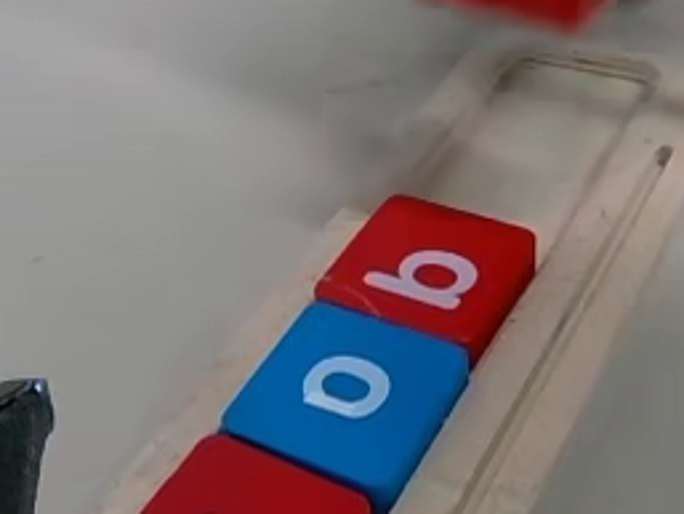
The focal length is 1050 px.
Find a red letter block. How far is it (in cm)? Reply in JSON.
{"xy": [443, 270], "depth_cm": 18.4}
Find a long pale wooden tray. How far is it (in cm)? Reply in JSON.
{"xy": [584, 150], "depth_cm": 21.5}
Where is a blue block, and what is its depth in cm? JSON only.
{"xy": [355, 390], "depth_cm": 16.6}
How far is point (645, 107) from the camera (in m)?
0.22
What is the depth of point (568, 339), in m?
0.18
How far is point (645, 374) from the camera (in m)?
0.17
